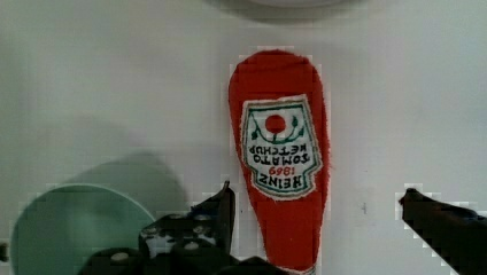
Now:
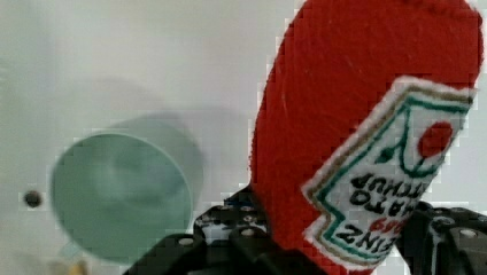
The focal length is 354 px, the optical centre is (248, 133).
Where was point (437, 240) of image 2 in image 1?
on the gripper
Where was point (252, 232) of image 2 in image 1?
on the gripper
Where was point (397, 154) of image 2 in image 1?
moved
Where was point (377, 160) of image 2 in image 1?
moved
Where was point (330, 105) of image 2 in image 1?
moved
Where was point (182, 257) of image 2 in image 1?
on the gripper
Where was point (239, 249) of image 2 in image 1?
on the gripper
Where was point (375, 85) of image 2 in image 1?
moved
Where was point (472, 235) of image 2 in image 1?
on the gripper
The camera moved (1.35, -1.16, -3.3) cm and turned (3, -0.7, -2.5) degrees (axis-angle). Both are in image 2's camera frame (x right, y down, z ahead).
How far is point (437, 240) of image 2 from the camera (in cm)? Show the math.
In image 1: it moves with the camera, so can't triangulate
Depth ~ 11.5 cm
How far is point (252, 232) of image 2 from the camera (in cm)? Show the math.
In image 1: it moves with the camera, so can't triangulate
Depth ~ 11.0 cm
